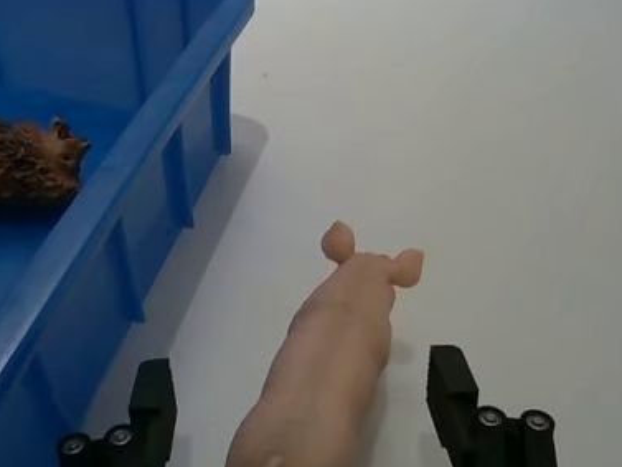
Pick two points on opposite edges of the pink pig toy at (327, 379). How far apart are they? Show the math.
Real size ≈ 3.0 cm
Edge pixels: (272, 361), (377, 396)
Size in pixels = √((377 - 272)² + (396 - 361)²) = 111 px
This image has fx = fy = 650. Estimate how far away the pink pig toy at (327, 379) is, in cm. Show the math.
Depth = focal length · real size / size in pixels = 650 · 3.0 / 111 = 17.6 cm
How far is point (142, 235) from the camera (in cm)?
21.4
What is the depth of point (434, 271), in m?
0.260
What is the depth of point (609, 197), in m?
0.294
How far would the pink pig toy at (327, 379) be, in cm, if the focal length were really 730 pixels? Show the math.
Depth = focal length · real size / size in pixels = 730 · 3.0 / 111 = 19.7 cm
